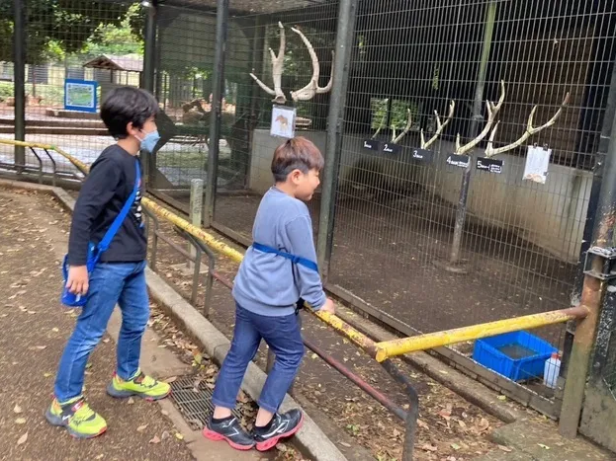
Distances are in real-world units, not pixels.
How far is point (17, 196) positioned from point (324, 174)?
537 cm

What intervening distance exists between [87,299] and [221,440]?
0.97 m

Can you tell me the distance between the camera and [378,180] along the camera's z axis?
5.53 meters

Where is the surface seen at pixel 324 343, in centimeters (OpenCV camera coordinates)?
(13, 90, 478)

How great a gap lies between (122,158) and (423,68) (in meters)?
3.19

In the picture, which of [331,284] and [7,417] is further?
[331,284]

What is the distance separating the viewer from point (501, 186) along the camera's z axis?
6.99 metres

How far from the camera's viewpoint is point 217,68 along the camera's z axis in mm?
7278

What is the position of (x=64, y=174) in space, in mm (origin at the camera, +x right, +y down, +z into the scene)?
(-3996, -926, 9721)

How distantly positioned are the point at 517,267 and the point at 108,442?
321cm

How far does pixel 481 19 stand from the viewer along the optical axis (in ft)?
18.1

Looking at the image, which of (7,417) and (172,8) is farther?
(172,8)

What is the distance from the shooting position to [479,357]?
4.41m

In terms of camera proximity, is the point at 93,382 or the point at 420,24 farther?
the point at 420,24

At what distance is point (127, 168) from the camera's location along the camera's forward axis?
110 inches

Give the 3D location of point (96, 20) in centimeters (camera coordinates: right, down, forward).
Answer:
(-346, -345, 969)

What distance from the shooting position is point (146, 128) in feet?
9.27

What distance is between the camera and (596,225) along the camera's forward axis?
338cm

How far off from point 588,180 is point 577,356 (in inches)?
79.3

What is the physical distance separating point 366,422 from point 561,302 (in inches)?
111

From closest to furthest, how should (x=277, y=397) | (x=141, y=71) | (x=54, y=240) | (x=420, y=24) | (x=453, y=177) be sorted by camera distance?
(x=277, y=397) → (x=420, y=24) → (x=54, y=240) → (x=453, y=177) → (x=141, y=71)

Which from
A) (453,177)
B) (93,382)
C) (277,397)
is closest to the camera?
(277,397)

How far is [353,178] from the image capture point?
5786 mm
